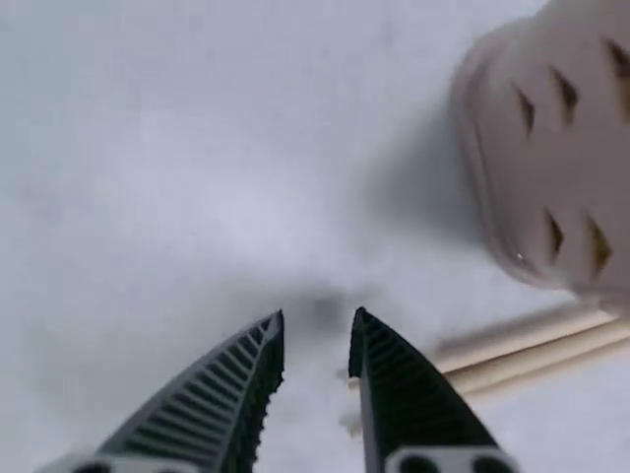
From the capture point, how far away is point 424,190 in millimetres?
139

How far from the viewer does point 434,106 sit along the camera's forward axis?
0.133m

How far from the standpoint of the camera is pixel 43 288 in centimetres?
14.8

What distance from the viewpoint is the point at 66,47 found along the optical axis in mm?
131

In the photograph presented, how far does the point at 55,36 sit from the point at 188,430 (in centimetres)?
11.7

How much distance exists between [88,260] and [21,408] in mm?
63

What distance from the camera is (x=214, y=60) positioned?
13.2cm

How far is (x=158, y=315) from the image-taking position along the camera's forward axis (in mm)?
149

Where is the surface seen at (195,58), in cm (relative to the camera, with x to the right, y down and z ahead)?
(-3.2, -5.1, 13.2)

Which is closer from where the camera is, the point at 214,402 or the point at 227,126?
the point at 214,402

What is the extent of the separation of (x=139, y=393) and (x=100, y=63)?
10.8 centimetres

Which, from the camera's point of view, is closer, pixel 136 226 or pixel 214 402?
pixel 214 402

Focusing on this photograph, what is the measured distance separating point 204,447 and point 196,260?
0.072m

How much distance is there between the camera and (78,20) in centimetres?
13.0

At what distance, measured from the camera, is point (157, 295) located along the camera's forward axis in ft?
0.485

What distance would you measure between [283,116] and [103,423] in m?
0.124

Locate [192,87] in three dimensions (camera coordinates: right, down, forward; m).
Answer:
(-0.034, -0.043, 0.133)

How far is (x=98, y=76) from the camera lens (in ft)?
0.436

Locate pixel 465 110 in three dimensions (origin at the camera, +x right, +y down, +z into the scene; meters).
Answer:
(0.047, -0.036, 0.133)

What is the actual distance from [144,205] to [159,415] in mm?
73
